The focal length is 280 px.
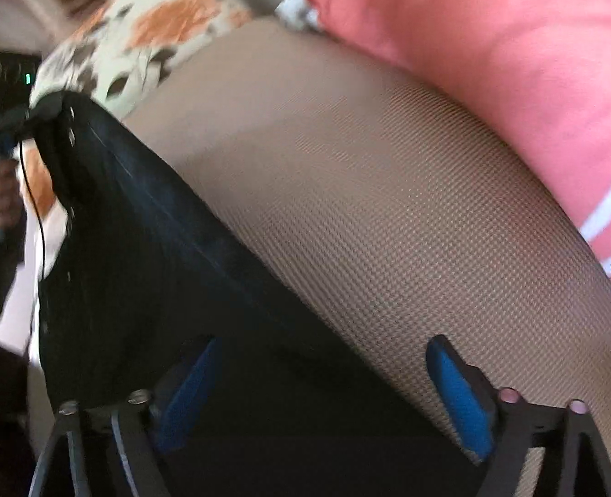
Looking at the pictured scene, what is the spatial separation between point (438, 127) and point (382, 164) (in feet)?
0.14

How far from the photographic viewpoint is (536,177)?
112 mm

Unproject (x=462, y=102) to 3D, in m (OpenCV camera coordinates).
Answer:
(0.094, -0.091, 0.138)

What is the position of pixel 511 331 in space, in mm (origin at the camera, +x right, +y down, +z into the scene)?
(92, 37, 98)

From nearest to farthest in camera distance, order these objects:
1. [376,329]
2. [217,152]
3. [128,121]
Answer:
[376,329] < [217,152] < [128,121]

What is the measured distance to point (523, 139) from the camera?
10.3cm

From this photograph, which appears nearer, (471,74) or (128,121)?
(471,74)

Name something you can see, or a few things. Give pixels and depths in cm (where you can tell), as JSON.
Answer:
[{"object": "floral pillow", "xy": [156, 36]}, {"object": "black pants", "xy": [151, 270], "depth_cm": 16.6}]

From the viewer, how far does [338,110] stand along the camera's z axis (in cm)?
17.3

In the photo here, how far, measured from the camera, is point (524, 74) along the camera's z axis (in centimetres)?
7.5

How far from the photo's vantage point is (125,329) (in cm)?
15.6

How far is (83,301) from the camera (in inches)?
7.02

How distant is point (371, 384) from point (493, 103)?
0.15 meters

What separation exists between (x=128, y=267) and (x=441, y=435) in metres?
0.21

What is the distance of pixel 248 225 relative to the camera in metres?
0.17

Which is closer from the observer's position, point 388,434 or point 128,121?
point 388,434

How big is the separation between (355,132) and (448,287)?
10.6 centimetres

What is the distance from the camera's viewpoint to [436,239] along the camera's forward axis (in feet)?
0.41
